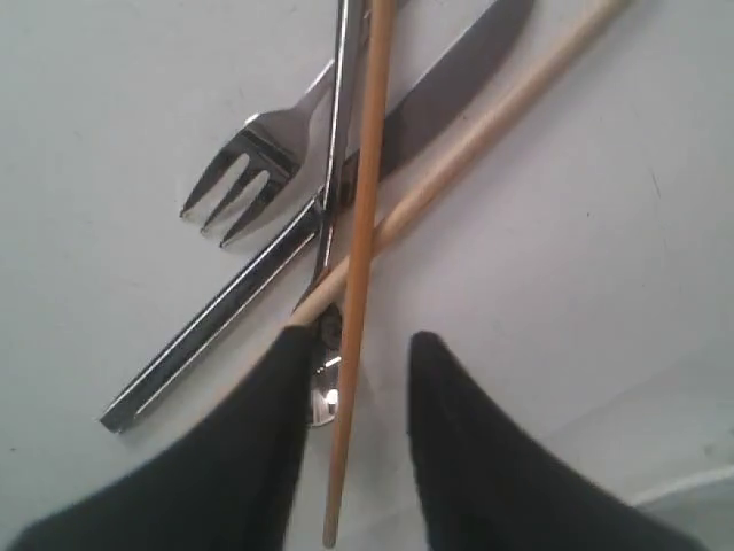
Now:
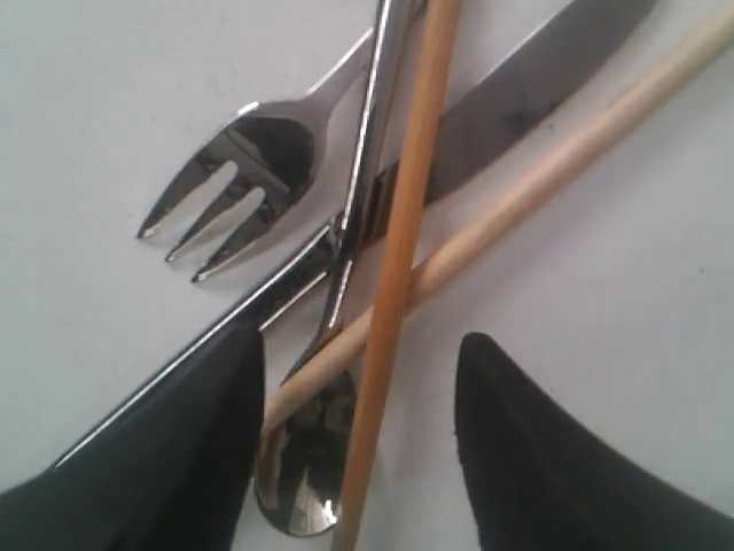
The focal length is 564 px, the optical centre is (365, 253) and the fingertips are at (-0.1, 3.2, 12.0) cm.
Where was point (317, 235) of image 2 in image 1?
[306, 206]
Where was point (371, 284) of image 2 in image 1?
[347, 237]
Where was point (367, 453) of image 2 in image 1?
[352, 372]
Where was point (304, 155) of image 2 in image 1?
[294, 147]
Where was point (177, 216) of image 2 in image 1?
[207, 198]
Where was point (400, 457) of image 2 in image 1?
[379, 368]
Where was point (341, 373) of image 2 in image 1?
[330, 304]
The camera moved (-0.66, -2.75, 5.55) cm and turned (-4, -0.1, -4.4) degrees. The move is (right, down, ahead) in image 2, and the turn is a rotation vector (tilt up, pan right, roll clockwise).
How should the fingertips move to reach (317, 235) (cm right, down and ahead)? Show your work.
In image 1: (306, 206)
Lens distortion: small
With the camera's turn undone = (306, 206) rotated by (4, 0.1, 4.4) degrees = (312, 162)
Parallax in y = 162 - 235 = -73 px
Pixels from centre = 162 - 253 = -91 px
Depth = (focal length * move down - pixels from centre * move ahead) / parallax = (564 * (-2.75) - (-91) * 5.55) / (-73) = (-1551 - (-505.05)) / (-73) = -1045.95 / (-73) = 14.3 cm
Right of the camera = (x - centre x) * depth / focal length = (317 - 365) * 14.3 / 564 = -1.2 cm
Down from the camera = (y - centre y) * depth / focal length = (235 - 253) * 14.3 / 564 = -0.5 cm
Offset = (right, down, depth) - fingertips = (-1.2, -0.5, 14.3) - (-0.1, 3.2, 12.0) = (-1.1, -3.7, 2.3) cm
Between the fingers? no
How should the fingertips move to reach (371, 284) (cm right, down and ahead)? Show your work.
In image 1: (347, 237)
Lens distortion: small
With the camera's turn undone = (347, 237) rotated by (4, 0.1, 4.4) degrees = (351, 196)
Parallax in y = 196 - 284 = -88 px
Pixels from centre = 196 - 253 = -57 px
Depth = (focal length * move down - pixels from centre * move ahead) / parallax = (564 * (-2.75) - (-57) * 5.55) / (-88) = (-1551 - (-316.35)) / (-88) = -1234.65 / (-88) = 14.0 cm
Right of the camera = (x - centre x) * depth / focal length = (371 - 365) * 14.0 / 564 = 0.1 cm
Down from the camera = (y - centre y) * depth / focal length = (284 - 253) * 14.0 / 564 = 0.8 cm
Offset = (right, down, depth) - fingertips = (0.1, 0.8, 14.0) - (-0.1, 3.2, 12.0) = (0.2, -2.4, 2.0) cm
Between the fingers? no
